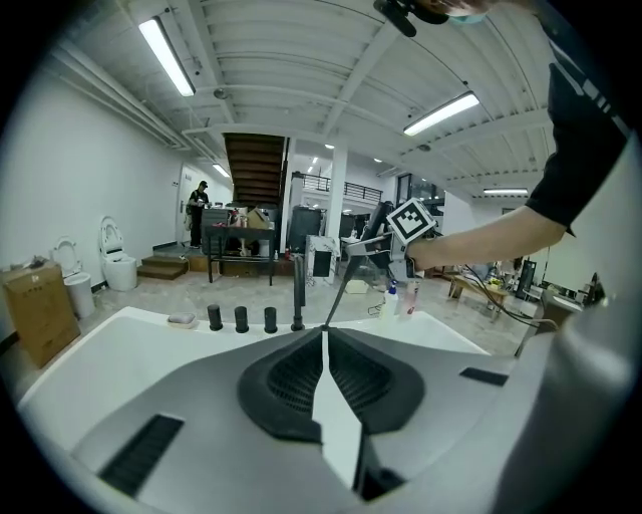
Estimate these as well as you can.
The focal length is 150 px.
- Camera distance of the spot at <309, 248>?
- 2.28 metres
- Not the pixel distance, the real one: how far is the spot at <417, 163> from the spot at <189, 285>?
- 5.14 metres
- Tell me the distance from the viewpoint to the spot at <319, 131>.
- 2.22 metres
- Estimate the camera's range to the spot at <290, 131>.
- 2.14 metres
